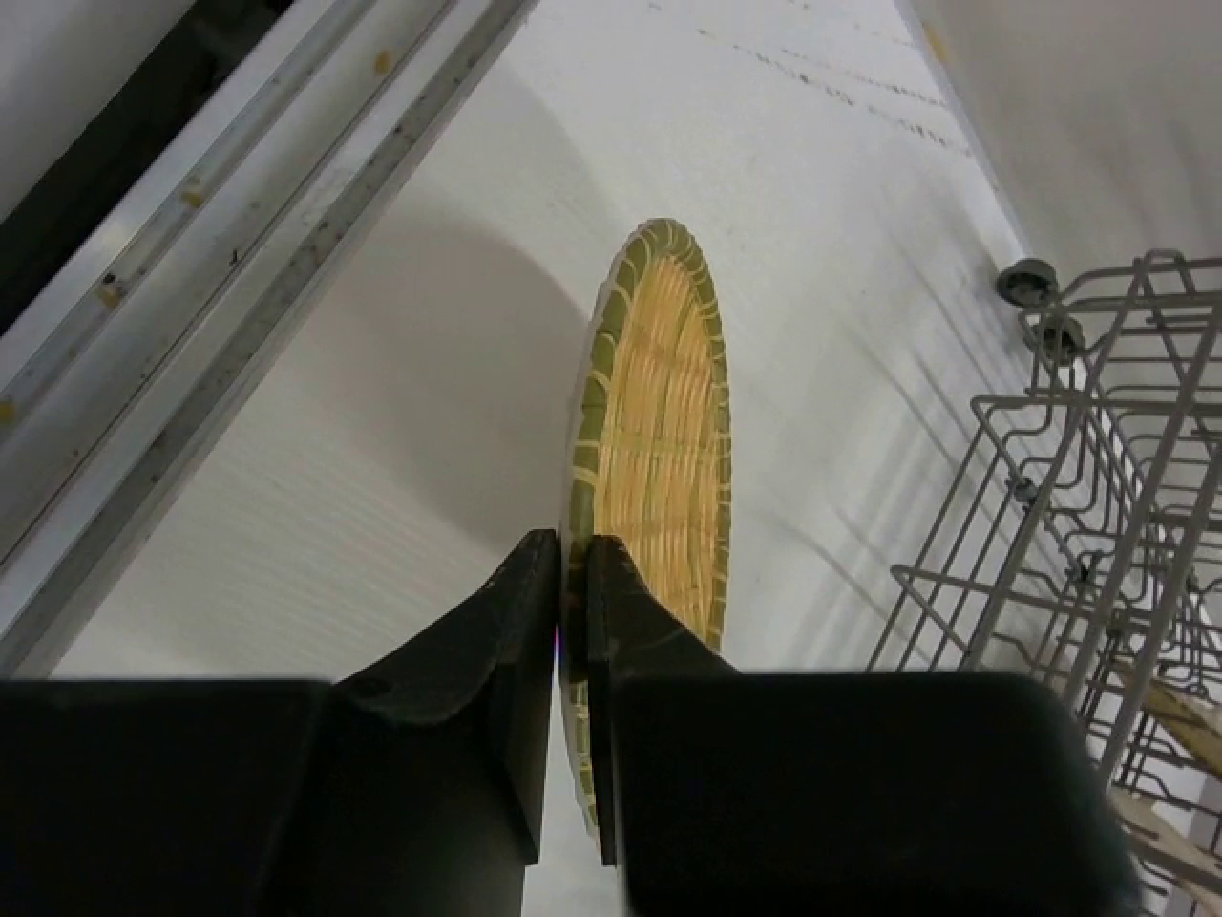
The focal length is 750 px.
Answer: to be horizontally centred in the photo, the rack at <1066, 568> moves left.
With the camera unmoved, the horizontal direction the wheel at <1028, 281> must move in to be centred is left.
In image terms, the vertical direction the rack at <1066, 568> must move to reach the wheel is up.
